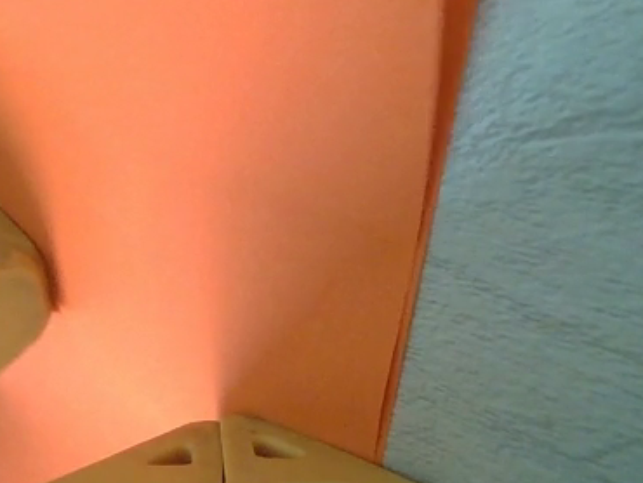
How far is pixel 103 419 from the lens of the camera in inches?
4.47

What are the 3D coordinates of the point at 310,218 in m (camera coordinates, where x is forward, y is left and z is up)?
(0.067, 0.001, 0.002)

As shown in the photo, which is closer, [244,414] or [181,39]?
[181,39]

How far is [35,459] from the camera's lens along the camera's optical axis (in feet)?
0.463

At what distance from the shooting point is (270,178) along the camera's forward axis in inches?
2.65

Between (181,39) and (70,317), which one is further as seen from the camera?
(70,317)

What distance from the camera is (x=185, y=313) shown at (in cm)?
8.6

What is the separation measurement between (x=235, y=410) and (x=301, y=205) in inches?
1.40

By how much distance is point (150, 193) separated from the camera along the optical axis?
3.14 inches

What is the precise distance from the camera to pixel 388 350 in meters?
0.069

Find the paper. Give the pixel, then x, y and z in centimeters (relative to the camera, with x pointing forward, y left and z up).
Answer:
(198, 52), at (6.5, 1.2, 1.8)

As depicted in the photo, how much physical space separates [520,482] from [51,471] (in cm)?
10.6

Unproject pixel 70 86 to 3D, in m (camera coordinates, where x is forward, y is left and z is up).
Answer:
(0.079, 0.031, 0.019)

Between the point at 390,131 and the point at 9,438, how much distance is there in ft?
0.418

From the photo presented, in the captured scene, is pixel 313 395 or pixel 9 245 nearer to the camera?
pixel 313 395

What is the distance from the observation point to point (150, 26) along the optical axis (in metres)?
0.067

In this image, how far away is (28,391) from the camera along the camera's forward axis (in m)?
0.129

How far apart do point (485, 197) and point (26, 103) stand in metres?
0.063
